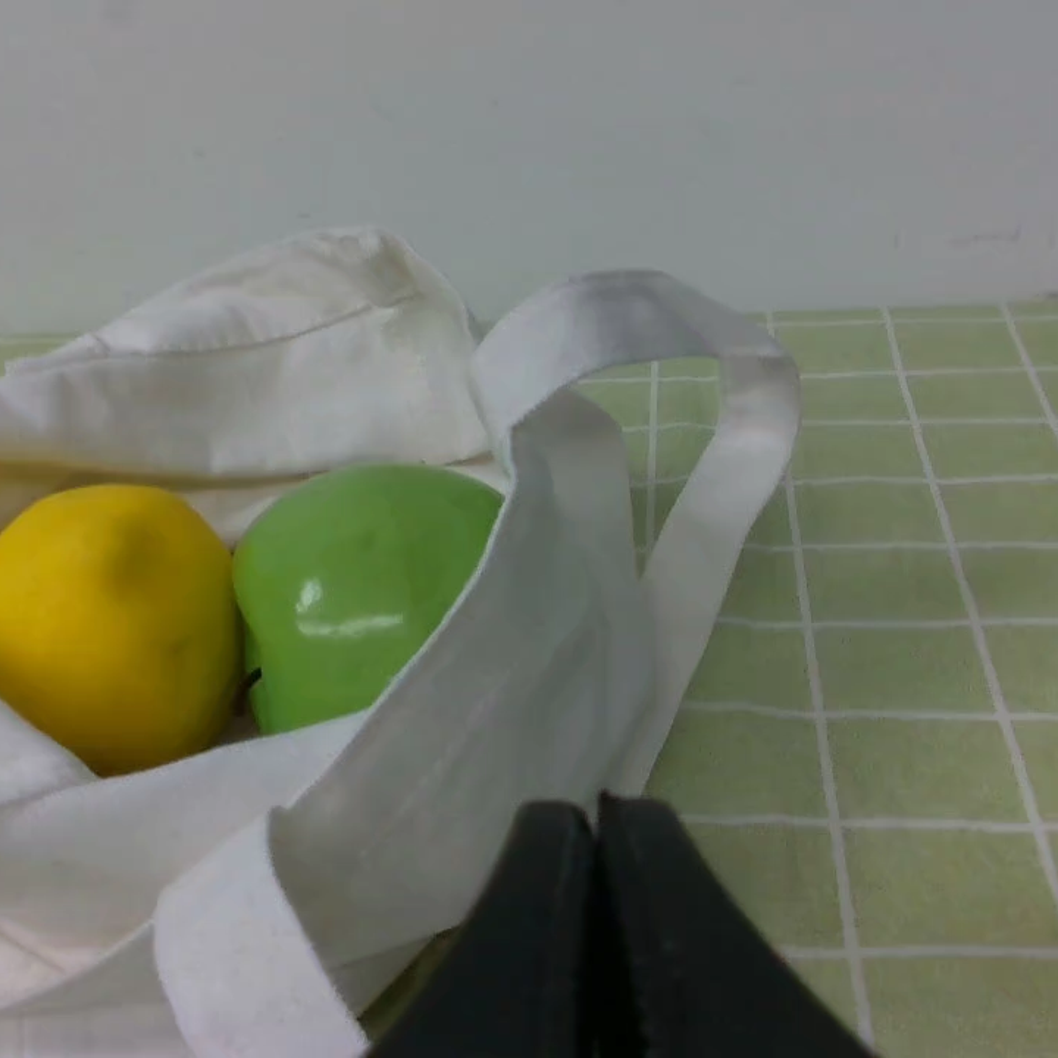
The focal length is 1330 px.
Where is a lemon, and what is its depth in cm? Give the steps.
Location: (100, 629)
Edge pixels: (8, 526), (228, 717)
Apparent span = √((228 - 8)² + (717 - 526)²) = 291 px
Physical span ≈ 6.7 cm
Depth = focal length · physical span / apparent span = 1330 · 6.7 / 291 = 30.6 cm
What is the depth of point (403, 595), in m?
0.284
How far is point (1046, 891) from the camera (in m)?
0.320
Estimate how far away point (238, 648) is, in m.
0.323
